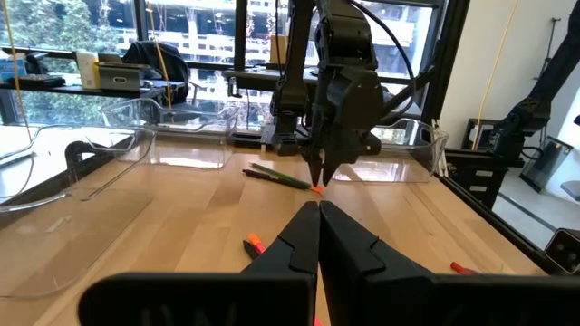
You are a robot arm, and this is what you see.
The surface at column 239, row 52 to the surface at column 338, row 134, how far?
93 centimetres

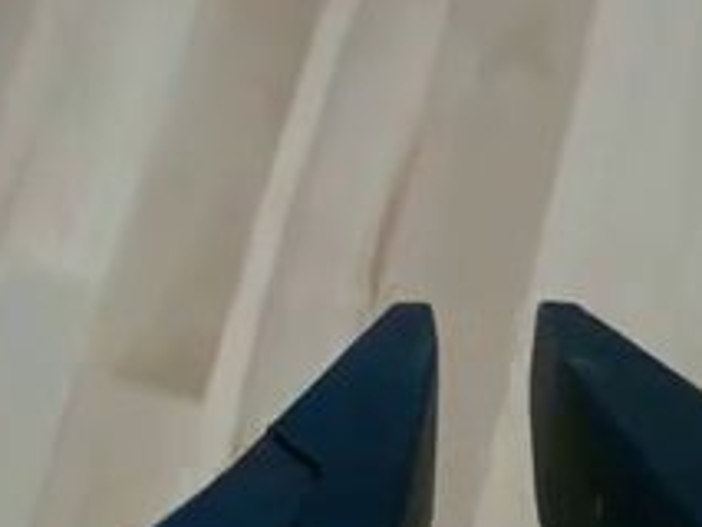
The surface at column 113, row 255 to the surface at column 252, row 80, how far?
8 centimetres

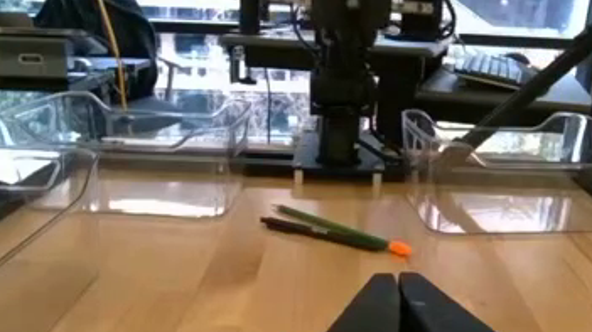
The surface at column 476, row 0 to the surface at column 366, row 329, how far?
338 centimetres

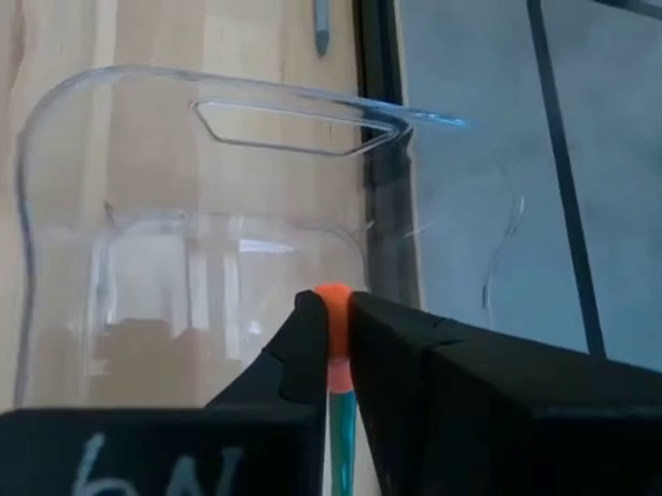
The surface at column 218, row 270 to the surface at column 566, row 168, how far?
169 centimetres

